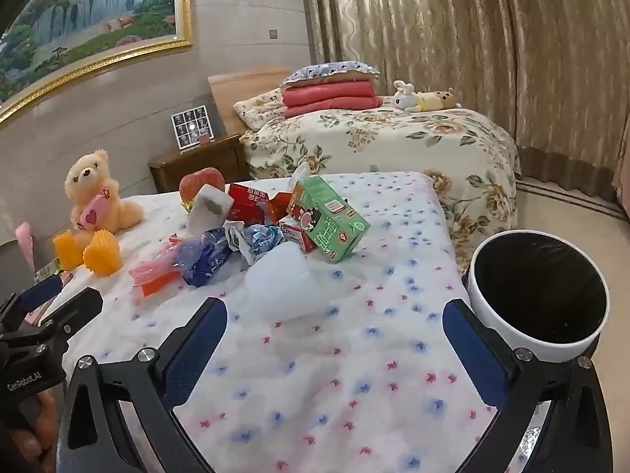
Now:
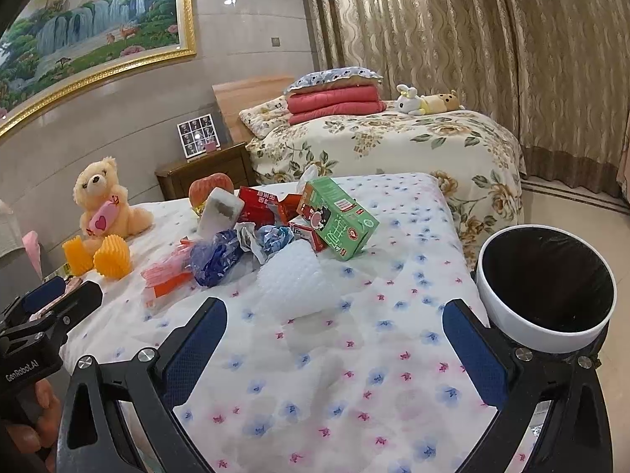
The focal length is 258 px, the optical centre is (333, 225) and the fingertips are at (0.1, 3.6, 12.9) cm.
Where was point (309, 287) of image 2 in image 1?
[297, 290]
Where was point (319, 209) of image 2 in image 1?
[309, 210]
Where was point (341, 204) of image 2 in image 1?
[331, 205]
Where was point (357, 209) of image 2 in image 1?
[348, 211]
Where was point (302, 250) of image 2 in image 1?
[290, 251]
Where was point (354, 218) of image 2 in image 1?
[345, 221]
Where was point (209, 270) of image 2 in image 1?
[196, 270]
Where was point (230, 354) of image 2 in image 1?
[216, 358]
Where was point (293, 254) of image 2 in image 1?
[282, 255]
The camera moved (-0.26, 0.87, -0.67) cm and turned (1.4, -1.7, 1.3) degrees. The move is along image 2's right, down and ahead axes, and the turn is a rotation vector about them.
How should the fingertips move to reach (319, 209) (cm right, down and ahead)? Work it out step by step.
In image 1: (309, 210)
Lens distortion: small
Without the rotation = (309, 210) rotated by (-1.4, 1.7, -1.3) degrees = (316, 217)
Disparity in y = 217 − 209 = 8 px, too small to triangulate
Depth by eye ≈ 28.0 cm
Right of the camera = (x − centre x) × depth ÷ focal length = (319 − 333) × 28.0 ÷ 258 = -1.5 cm
Down from the camera = (y − centre y) × depth ÷ focal length = (209 − 225) × 28.0 ÷ 258 = -1.7 cm
From the fingertips = (right, down, depth) − fingertips = (-1.5, -1.7, 28.0) − (0.1, 3.6, 12.9) = (-1.6, -5.3, 15.1) cm
Would the fingertips close on that exact spot? no
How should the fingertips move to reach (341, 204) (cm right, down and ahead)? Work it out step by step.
In image 1: (331, 205)
Lens distortion: small
Without the rotation = (331, 205) rotated by (-1.4, 1.7, -1.3) degrees = (338, 211)
Disparity in y = 211 − 204 = 7 px, too small to triangulate
Depth by eye ≈ 27.2 cm
Right of the camera = (x − centre x) × depth ÷ focal length = (341 − 333) × 27.2 ÷ 258 = 0.8 cm
Down from the camera = (y − centre y) × depth ÷ focal length = (204 − 225) × 27.2 ÷ 258 = -2.2 cm
From the fingertips = (right, down, depth) − fingertips = (0.8, -2.2, 27.2) − (0.1, 3.6, 12.9) = (0.7, -5.8, 14.3) cm
Would the fingertips close on that exact spot? no
